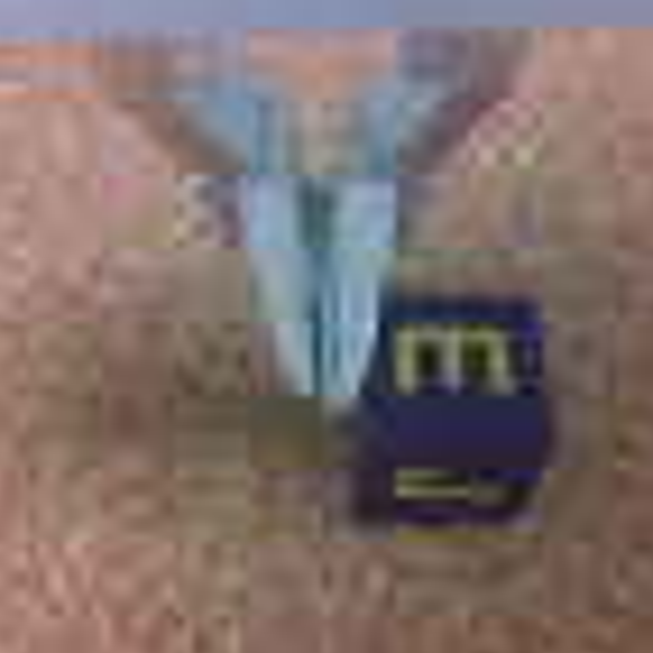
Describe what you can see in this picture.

A robot gripper reaches down from the top of the view over a speckled, cork-like surface. Just to the right of its fingertips is a dark block with markings on its faces. Nothing else is resting on the surface.

what's the real distance the cork worktop at (114, 556) to the purple block at (446, 427)
Answer in centimetres. No need to be exact.

8

Does the camera see pixel (584, 114) at a greater distance than the cork worktop at (114, 556)?

yes

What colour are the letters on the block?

The letters are yellow.

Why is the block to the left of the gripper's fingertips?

It's actually to their right.

